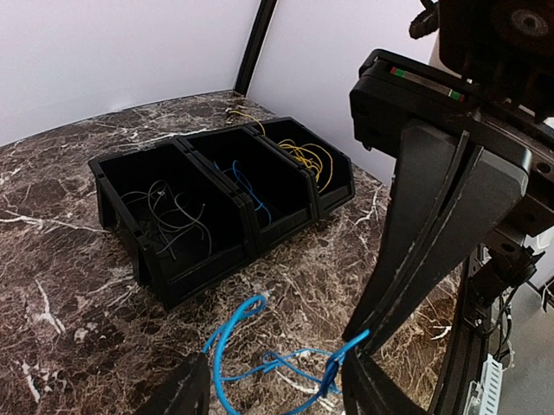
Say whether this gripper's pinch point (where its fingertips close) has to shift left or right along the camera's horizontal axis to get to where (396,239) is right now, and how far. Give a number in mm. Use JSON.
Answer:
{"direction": "right", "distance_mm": 37}

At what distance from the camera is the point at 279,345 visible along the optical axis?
0.28m

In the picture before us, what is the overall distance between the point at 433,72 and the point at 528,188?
0.06 m

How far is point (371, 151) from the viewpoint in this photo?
675 millimetres

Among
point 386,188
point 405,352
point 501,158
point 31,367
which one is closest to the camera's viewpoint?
point 501,158

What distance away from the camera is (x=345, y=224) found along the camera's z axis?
47.1 cm

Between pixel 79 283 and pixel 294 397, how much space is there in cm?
24.5

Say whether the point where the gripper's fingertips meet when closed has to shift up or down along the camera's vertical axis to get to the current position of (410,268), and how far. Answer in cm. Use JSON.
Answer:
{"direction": "up", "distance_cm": 3.6}

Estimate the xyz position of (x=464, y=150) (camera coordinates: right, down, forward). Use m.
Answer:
(0.062, -0.019, 0.079)

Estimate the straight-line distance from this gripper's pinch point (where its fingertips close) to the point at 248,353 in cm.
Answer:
19.8

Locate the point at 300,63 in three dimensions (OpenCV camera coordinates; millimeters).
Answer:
(81, -378, 708)

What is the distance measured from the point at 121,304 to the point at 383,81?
0.29m

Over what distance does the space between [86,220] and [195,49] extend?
0.50 meters

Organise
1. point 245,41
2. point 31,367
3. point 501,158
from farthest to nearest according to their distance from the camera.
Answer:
1. point 245,41
2. point 31,367
3. point 501,158

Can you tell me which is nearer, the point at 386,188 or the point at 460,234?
the point at 460,234

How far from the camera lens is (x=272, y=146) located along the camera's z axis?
1.369ft

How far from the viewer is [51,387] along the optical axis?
17.5 cm

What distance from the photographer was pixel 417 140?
0.09 metres

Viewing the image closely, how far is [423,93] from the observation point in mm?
88

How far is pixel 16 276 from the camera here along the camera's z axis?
23.0 centimetres

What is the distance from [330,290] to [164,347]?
211mm

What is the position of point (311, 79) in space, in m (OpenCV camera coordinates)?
(0.106, -0.330, 0.709)

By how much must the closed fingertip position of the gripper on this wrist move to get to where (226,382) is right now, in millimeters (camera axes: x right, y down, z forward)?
(-42, 105, 146)

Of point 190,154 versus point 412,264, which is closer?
point 412,264

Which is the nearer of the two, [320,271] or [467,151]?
[467,151]

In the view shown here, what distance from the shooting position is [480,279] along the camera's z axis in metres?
0.41

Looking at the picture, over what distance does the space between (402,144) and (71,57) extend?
0.56 metres
